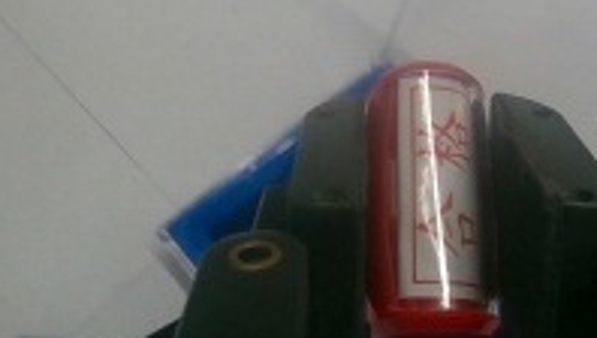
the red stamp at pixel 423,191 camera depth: 9 cm
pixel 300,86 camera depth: 22 cm
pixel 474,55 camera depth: 22 cm
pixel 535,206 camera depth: 8 cm
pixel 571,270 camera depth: 7 cm
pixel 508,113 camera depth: 10 cm
